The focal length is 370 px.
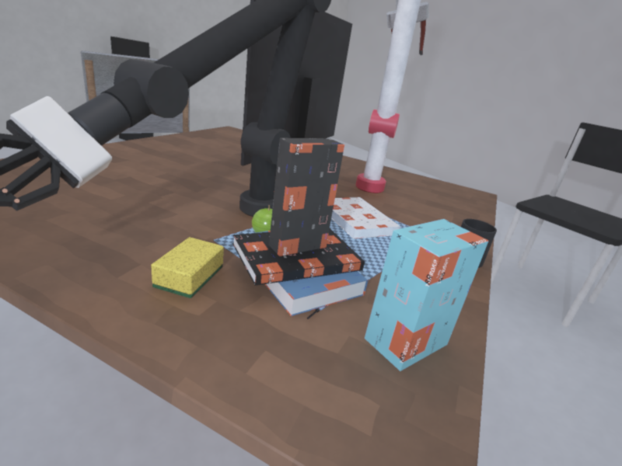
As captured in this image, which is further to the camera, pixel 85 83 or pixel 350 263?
pixel 85 83

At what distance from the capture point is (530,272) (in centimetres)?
215.6

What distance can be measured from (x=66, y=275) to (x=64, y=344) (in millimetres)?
861

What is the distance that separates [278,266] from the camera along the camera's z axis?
0.542 meters

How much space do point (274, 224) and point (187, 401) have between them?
27.4 cm

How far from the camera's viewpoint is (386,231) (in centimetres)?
80.6

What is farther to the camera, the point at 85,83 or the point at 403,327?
the point at 85,83

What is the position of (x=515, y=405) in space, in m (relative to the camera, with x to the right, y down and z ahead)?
(0.689, 0.584, 1.234)

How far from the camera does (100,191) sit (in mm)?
811

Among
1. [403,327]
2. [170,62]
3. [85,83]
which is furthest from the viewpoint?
[85,83]

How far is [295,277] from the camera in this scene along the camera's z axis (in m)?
0.546

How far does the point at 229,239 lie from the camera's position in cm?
69.3

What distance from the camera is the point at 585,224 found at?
5.342ft

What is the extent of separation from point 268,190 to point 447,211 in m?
0.522

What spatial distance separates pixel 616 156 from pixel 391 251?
1943 mm

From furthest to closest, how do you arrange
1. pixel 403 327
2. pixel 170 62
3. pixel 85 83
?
pixel 85 83, pixel 170 62, pixel 403 327

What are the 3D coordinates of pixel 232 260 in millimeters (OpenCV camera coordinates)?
(-136, 48, 630)

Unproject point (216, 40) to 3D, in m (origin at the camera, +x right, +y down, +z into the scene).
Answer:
(-0.151, -0.308, 0.584)

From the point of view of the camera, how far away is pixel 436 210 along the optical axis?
1.018 metres

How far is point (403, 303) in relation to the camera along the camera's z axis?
1.419ft

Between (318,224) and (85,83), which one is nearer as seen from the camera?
(318,224)

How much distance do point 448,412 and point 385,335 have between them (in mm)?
107

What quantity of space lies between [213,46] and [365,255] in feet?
1.473
